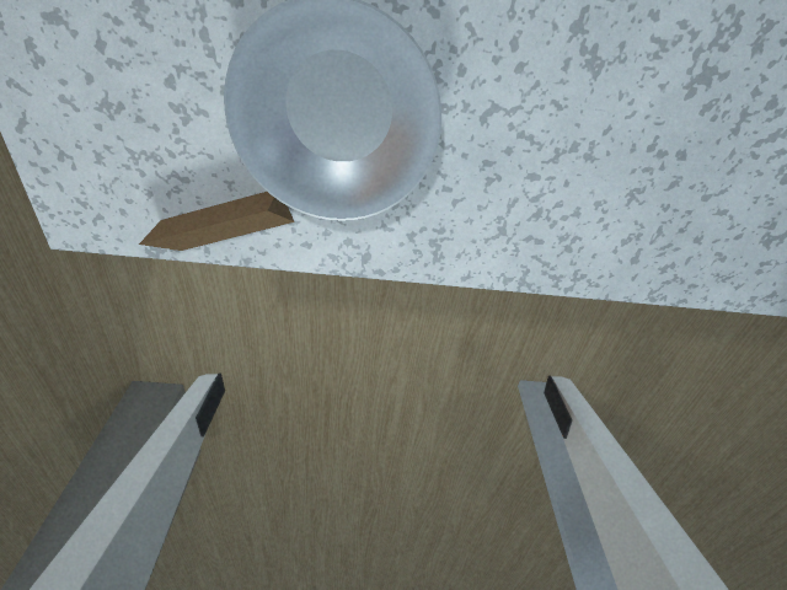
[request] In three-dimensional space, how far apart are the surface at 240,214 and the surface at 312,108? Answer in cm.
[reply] about 9.7 centimeters
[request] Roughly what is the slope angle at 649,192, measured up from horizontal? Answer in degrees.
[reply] about 0 degrees
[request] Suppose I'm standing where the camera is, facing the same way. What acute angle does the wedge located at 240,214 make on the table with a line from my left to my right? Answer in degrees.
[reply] about 15 degrees
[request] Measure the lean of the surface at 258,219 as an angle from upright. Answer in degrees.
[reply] about 39 degrees
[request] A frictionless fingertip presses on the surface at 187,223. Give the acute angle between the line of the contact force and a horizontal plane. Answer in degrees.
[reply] about 0 degrees
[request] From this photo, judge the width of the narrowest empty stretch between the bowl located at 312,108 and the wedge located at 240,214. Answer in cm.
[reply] about 1.1 centimeters
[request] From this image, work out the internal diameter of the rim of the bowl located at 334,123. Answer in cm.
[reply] about 14.3 centimeters
